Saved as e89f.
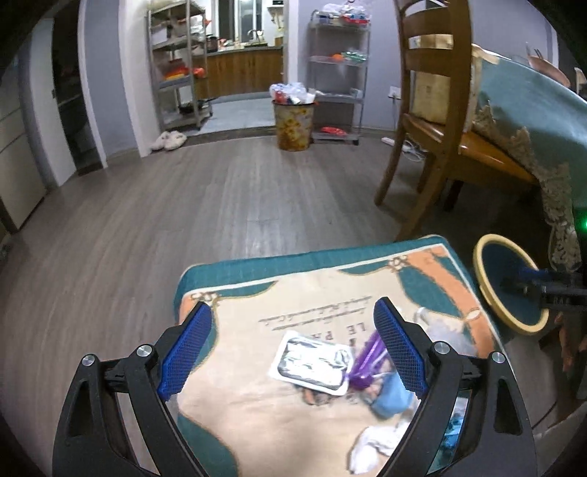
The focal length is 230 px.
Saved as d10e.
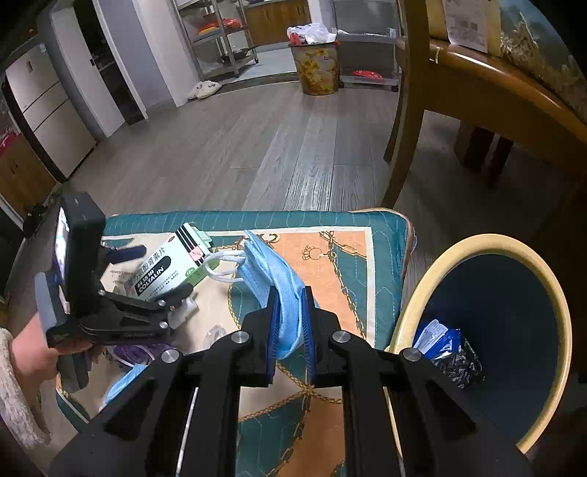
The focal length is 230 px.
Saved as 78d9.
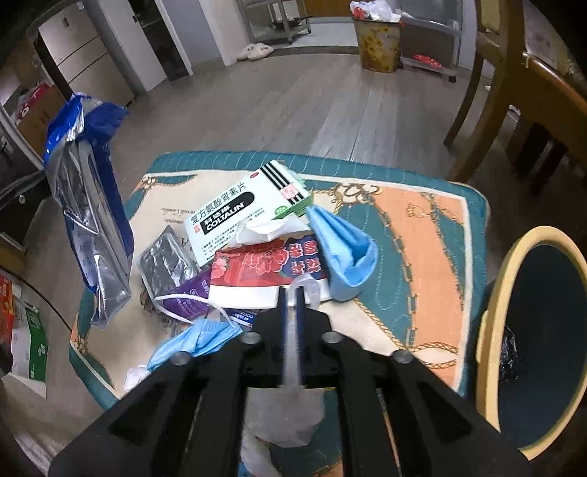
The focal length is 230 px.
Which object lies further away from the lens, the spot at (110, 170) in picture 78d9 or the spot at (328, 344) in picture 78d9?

The spot at (110, 170) in picture 78d9.

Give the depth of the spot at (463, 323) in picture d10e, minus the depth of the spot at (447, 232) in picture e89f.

-50.5cm.

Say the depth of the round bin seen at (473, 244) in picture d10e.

17.0cm.

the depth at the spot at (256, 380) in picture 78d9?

6.6cm.

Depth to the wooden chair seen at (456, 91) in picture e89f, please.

29.1cm.

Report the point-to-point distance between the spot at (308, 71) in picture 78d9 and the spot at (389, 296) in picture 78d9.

119.3cm.

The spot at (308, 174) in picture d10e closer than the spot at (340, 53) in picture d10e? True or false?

True.

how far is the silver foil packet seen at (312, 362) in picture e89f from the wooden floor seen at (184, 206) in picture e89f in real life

85.1cm.

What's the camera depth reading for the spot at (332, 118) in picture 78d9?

67.3cm.

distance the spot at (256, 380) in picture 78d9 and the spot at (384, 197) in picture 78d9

20.7cm.

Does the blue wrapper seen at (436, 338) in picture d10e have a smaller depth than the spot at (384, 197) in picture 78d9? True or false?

False.

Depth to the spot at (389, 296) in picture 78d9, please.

17.4cm.

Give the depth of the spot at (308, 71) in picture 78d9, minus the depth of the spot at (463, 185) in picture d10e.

39.6cm.

